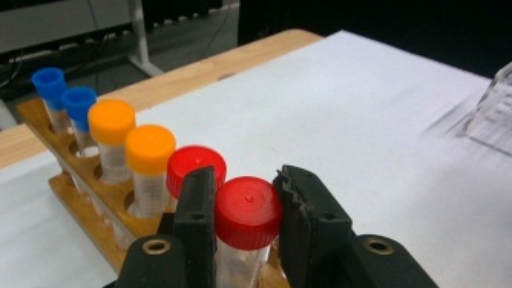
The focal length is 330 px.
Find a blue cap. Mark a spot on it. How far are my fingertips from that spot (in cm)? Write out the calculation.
Where the fingertips would meet: pixel (244, 206), depth ≈ 11.4 cm
Blue cap: pixel (78, 97), depth ≈ 17.2 cm
Forward = object depth - fingertip depth = 17.2 - 11.4 = 5.8 cm
Right of the fingertips ≈ -8.1 cm
Down from the fingertips ≈ -5.3 cm
Total distance = √(forward² + right² + down²) = √(5.8² + (-8.1)² + (-5.3)²) = 11.3 cm
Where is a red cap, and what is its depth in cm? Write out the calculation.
Location: (249, 206)
Edges: (248, 176), (248, 250)
Size in pixels = 250 - 176 = 74 px
Physical size ≈ 2.1 cm
Distance = focal length · physical size / size in pixels = 330 · 2.1 / 74 = 9.4 cm
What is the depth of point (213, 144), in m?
0.341
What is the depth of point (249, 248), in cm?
8.8
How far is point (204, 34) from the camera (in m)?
2.207
